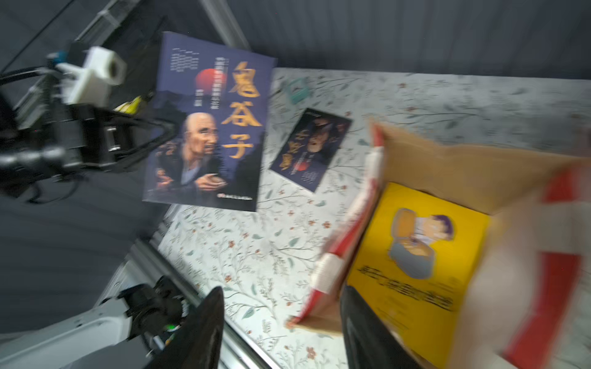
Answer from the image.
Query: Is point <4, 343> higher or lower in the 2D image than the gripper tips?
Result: Lower.
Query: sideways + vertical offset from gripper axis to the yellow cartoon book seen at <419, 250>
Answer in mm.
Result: Right by 210 mm and down by 153 mm.
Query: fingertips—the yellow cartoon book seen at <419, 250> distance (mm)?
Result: Roughly 322 mm.
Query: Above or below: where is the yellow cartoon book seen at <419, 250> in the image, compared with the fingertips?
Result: Above.
